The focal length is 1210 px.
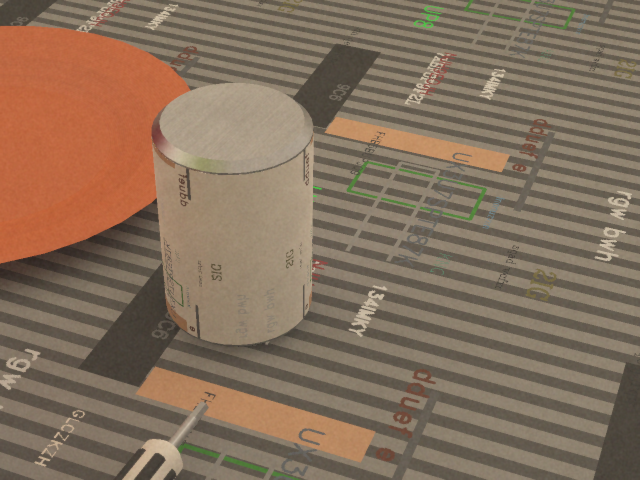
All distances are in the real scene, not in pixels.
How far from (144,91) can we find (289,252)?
0.236 m

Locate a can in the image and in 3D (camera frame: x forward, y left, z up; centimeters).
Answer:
(235, 212), at (53.7, 3.8, 1.2)

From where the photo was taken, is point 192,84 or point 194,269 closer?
point 194,269

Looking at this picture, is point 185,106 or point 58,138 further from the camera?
point 58,138

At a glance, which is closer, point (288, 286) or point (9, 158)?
point (288, 286)

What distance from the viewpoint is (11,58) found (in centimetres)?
79.1

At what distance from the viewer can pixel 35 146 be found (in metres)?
0.722

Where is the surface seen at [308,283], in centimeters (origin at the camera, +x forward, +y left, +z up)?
(59.5, 0.6, -2.1)

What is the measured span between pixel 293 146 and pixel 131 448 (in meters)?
0.153

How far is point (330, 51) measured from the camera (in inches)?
32.50

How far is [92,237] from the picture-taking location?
2.163ft

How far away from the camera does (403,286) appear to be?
62.9 centimetres

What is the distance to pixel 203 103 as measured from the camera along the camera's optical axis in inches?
22.09

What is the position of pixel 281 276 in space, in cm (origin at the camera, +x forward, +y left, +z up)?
(56.9, 1.8, -1.7)

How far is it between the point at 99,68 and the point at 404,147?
0.207 metres

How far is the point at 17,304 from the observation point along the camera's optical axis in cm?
61.5

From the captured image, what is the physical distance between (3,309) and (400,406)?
20.8 cm

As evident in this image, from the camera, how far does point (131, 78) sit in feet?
2.520
